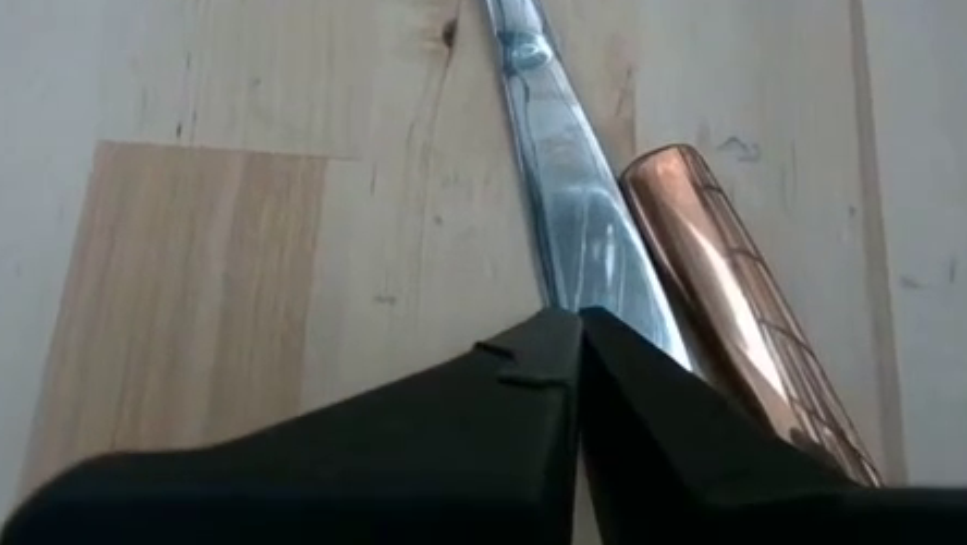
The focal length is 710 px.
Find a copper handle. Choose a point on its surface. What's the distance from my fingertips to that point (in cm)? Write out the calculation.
Where the fingertips would meet: at (580, 341), depth ~ 10.9 cm
Copper handle: at (759, 360), depth ~ 10.3 cm
Forward = object depth - fingertip depth = 10.3 - 10.9 = -0.6 cm
Right of the fingertips ~ 2.5 cm
Down from the fingertips ~ 0.2 cm
Straight-line distance = sqrt(forward**2 + right**2 + down**2) = sqrt((-0.6)**2 + 2.5**2 + 0.2**2) = 2.6 cm
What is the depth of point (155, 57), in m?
0.108
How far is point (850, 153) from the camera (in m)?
0.113
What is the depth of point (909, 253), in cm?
11.0
